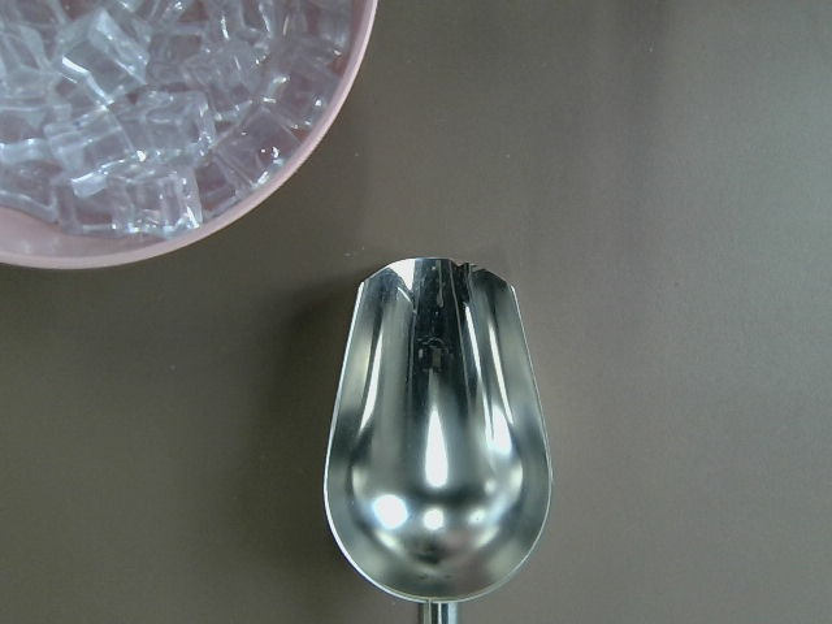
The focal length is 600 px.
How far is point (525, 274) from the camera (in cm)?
29.1
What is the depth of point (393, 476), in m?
0.269
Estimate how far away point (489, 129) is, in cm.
28.4
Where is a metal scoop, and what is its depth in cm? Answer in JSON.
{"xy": [437, 481], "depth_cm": 27.3}
